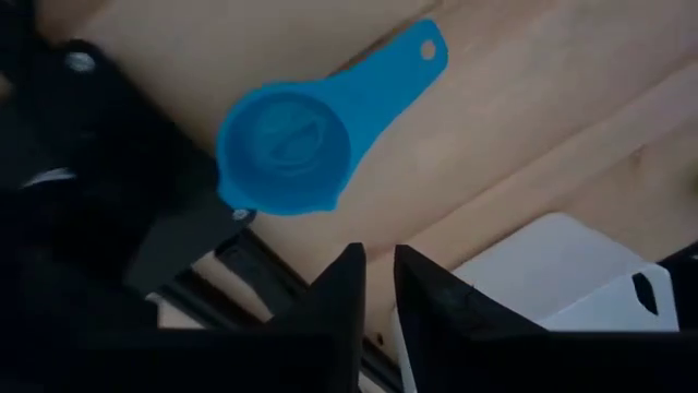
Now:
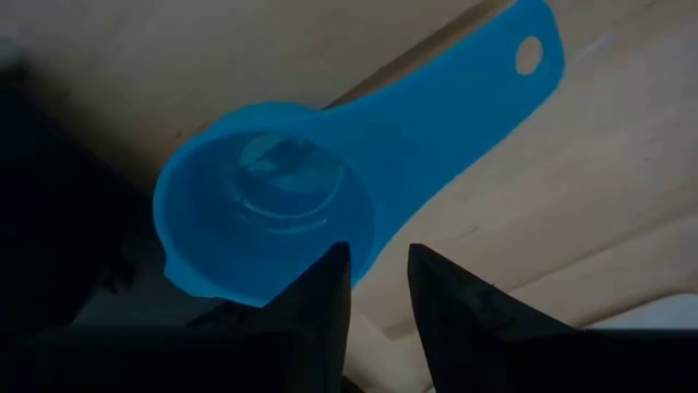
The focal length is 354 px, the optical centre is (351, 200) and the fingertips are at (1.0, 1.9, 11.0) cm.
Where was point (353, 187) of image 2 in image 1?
[334, 132]
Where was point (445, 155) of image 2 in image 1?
[387, 110]
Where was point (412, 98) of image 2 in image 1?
[367, 76]
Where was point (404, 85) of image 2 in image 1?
[362, 69]
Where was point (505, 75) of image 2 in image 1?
[416, 60]
